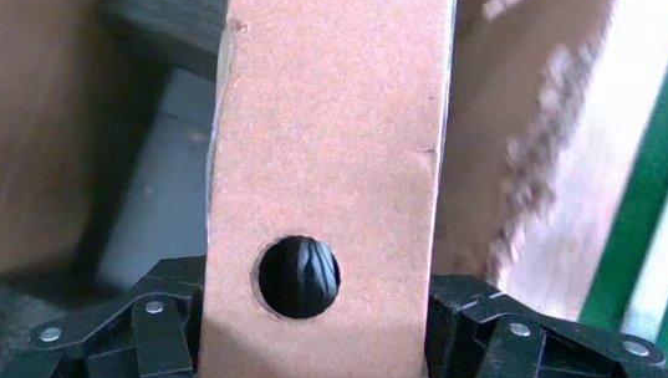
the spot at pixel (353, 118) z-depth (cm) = 12.1
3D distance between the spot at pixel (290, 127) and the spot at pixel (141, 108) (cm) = 40.2
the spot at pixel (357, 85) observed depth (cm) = 12.1
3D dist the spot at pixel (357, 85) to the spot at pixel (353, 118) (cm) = 0.7
